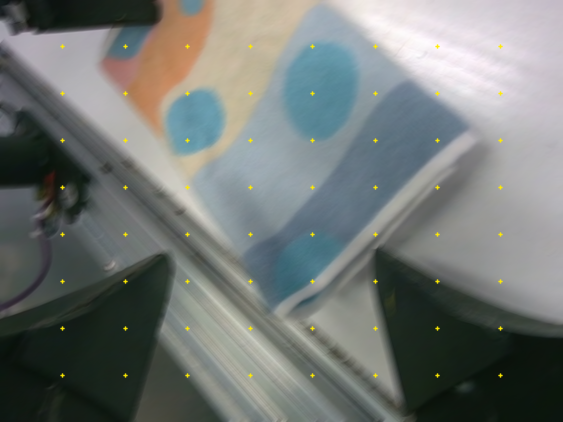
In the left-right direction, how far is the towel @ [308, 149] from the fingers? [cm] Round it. right 2 cm
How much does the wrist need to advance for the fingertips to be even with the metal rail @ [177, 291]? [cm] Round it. 6 cm
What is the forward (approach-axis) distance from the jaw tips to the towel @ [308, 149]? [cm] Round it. 7 cm
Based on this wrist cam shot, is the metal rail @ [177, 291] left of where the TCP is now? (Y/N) Y
